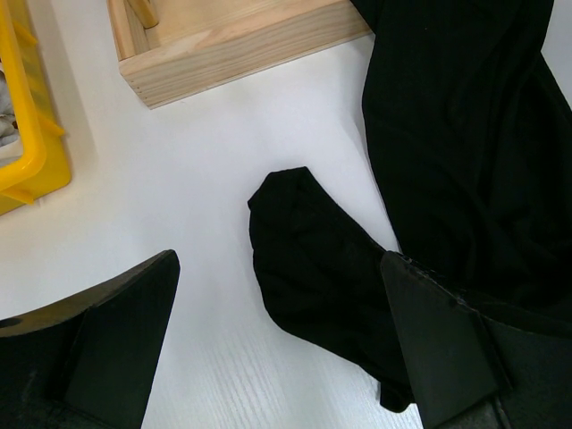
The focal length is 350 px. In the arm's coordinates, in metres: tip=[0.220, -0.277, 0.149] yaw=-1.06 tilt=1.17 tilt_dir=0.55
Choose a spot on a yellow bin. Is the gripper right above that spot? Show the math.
Yellow bin: pixel (40, 172)
Spot straight below the gripper: (299, 291)
Error right in the image ≈ -0.221 m
Error up in the image ≈ 0.097 m
Image right, in the arm's axes = (cos(yaw), sin(yaw)) = (cos(-1.06), sin(-1.06)) = (0.489, -0.872)
Image up, in the arm's axes = (-sin(yaw), cos(yaw)) = (0.872, 0.489)
Move = error right · image right + error up · image up = -0.221 · (0.489, -0.872) + 0.097 · (0.872, 0.489) = (-0.023, 0.240) m
New position = tip + move = (0.220, -0.277) + (-0.023, 0.240) = (0.197, -0.037) m
Length of the move = √((-0.023)² + 0.240²) = 0.241 m
Lined up (within 0.02 m)? 0.241 ≥ 0.02, so no
